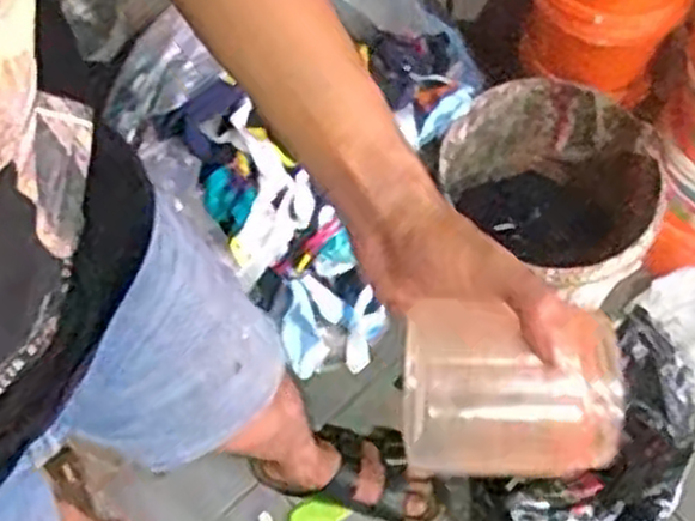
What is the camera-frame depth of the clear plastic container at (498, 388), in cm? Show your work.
Opposite edges: (403, 388), (623, 389)
Physical size parallel to the image plane: about 11.6 cm
Size in the image = sqrt((623 - 403)^2 + (389 - 388)^2) = 220 px
Focal length: about 900 px
Depth = focal length * physical size / size in the image = 900 * 11.6 / 220 = 47.5 cm
